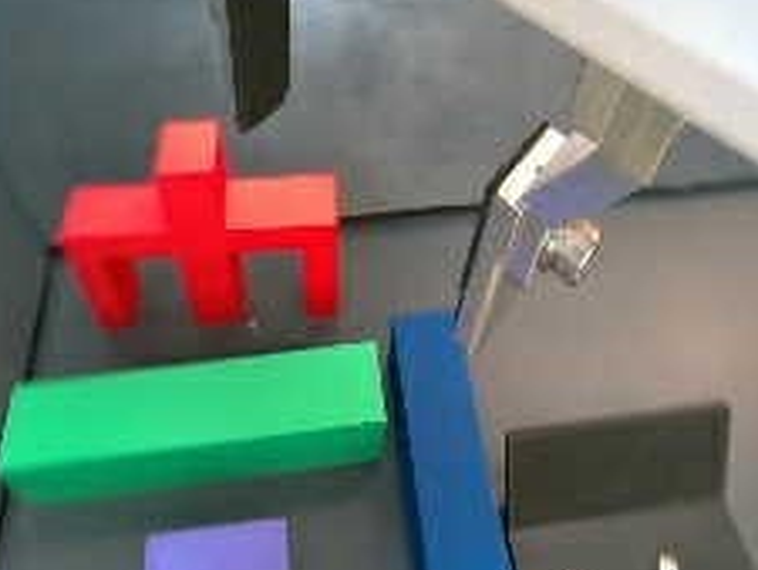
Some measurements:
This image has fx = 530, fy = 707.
Measured end to end, the green bar seen at (166, 426) is approximately 19.8 cm.
The green bar seen at (166, 426) is at a depth of 27.3 cm.
